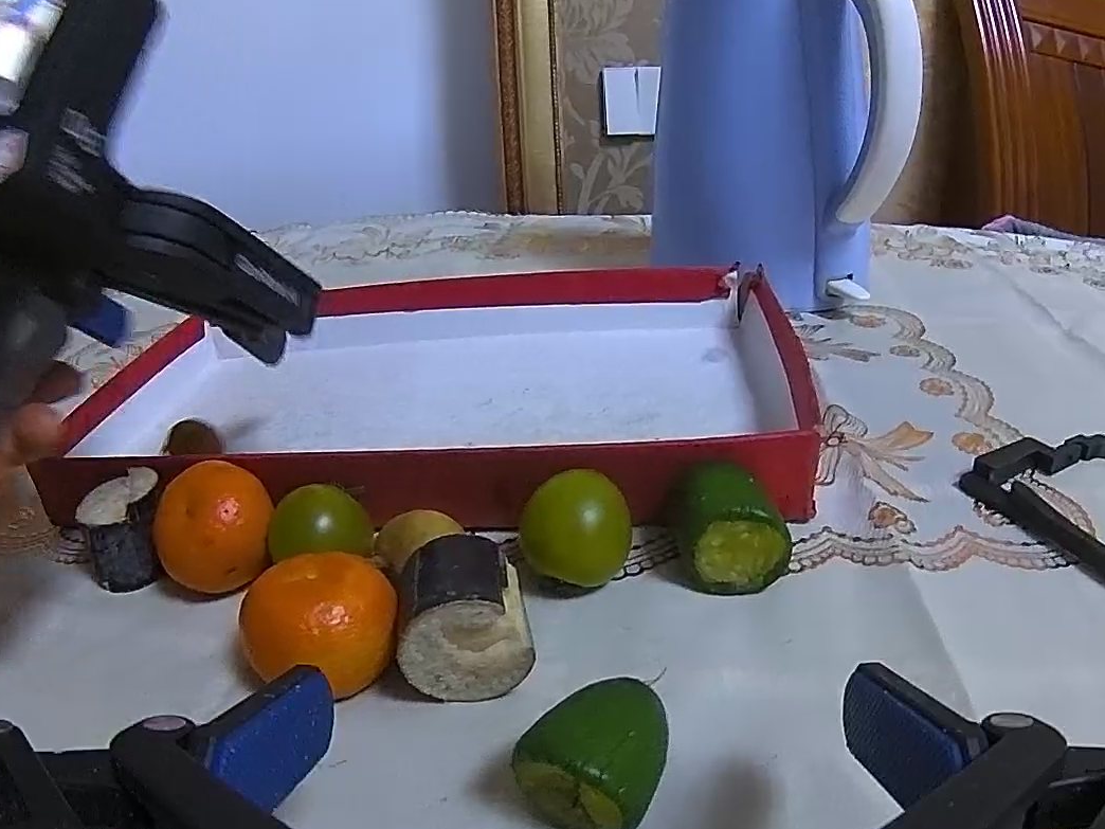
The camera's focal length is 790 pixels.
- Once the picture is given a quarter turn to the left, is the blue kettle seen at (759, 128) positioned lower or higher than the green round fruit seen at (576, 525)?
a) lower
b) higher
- b) higher
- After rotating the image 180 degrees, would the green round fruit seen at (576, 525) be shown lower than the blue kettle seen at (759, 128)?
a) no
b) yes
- a) no
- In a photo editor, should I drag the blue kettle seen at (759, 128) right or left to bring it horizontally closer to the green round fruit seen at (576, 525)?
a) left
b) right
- a) left
